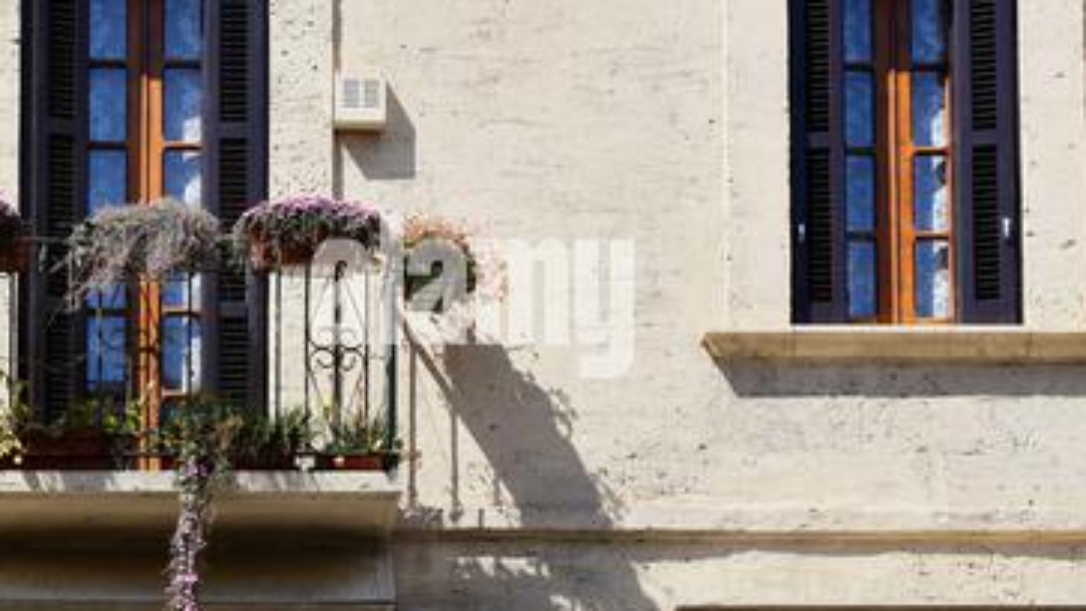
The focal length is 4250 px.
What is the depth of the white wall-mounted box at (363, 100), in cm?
1781.2
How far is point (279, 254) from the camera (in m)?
17.047
